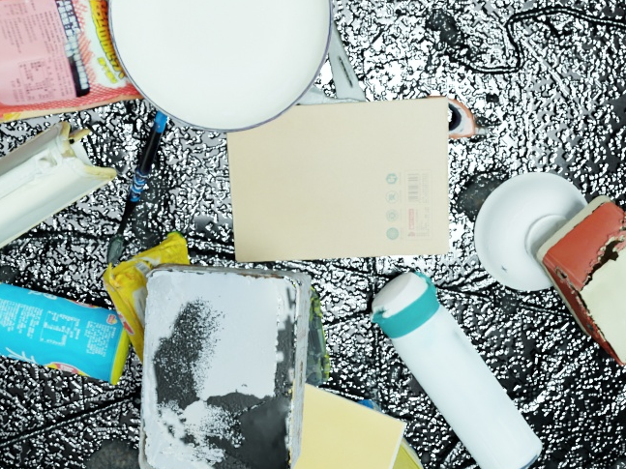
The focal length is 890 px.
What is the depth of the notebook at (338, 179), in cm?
84.2
